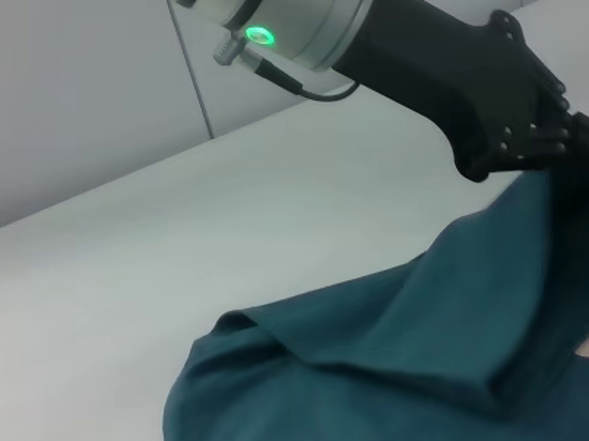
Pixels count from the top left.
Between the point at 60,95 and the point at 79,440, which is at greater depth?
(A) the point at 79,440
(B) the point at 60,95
B
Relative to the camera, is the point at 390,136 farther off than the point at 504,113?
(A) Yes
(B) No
A
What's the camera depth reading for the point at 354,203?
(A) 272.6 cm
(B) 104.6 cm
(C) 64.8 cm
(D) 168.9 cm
C
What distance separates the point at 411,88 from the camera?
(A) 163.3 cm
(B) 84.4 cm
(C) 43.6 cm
C
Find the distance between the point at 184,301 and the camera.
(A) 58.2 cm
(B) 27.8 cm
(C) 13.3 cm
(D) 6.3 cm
A
